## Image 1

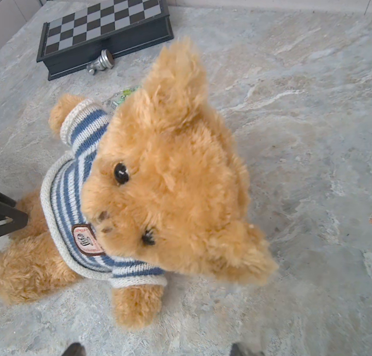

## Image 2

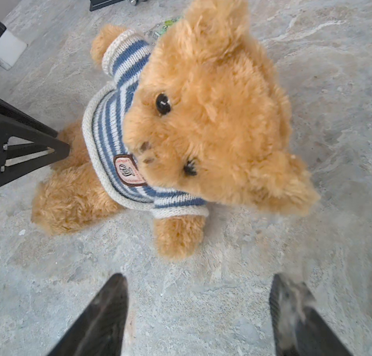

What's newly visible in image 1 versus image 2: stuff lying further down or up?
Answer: up
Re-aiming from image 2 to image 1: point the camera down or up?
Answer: up
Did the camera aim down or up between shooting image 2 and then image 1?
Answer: up
